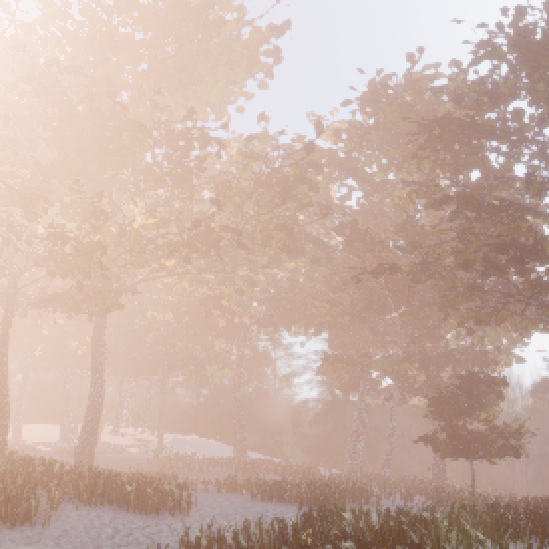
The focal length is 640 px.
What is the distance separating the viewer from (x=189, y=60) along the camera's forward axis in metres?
44.2

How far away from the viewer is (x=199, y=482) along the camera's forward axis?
39454 millimetres

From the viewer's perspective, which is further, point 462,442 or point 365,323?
point 365,323

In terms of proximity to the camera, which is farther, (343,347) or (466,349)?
(343,347)

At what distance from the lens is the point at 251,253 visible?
43.5 metres

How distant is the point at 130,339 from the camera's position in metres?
62.6

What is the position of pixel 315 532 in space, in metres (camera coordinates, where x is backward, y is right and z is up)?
(-19.54, 1.09, -7.78)

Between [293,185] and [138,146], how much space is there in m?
11.4

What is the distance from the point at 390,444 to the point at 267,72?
32.9m

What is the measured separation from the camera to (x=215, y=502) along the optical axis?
105 feet

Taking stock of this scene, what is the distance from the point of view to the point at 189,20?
42.7 metres

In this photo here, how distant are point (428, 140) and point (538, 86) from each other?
6.87m

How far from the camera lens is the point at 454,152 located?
40.9 m

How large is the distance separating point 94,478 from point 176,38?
1132 inches

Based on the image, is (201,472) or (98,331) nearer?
(98,331)

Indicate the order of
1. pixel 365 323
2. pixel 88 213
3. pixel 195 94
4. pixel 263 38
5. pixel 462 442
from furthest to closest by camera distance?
pixel 365 323 > pixel 263 38 > pixel 195 94 > pixel 462 442 > pixel 88 213

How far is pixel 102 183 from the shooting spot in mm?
36858

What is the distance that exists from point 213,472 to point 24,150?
3150 centimetres

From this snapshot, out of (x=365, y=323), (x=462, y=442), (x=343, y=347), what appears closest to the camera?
(x=462, y=442)

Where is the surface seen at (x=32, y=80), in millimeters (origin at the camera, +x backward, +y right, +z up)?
(-29571, -11809, 9448)

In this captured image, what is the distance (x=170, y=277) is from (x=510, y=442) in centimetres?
2575

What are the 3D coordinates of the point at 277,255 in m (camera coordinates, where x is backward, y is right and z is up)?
(-45.39, -0.13, 1.31)

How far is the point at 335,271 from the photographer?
51294 millimetres
